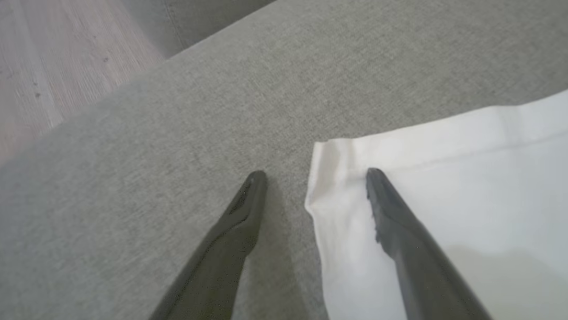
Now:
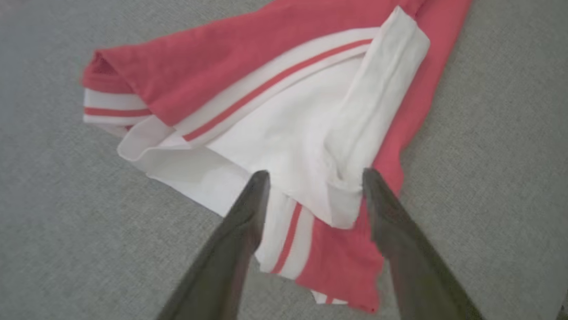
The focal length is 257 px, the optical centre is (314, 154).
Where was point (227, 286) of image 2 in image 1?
on the gripper
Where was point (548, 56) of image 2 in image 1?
out of view
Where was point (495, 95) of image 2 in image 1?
out of view
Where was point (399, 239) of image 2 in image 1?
on the gripper
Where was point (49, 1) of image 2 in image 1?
[167, 157]
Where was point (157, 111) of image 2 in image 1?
moved
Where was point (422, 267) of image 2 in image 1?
on the gripper
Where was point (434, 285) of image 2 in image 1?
on the gripper
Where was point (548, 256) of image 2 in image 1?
out of view
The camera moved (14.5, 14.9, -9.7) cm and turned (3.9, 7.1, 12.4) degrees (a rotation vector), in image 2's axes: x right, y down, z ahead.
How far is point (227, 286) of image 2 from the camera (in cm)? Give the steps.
In image 1: it moves with the camera, so can't triangulate
Depth by eye ≈ 6.4 cm
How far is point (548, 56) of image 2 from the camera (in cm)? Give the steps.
In image 1: out of view, so can't triangulate
Depth by eye ≈ 20.5 cm
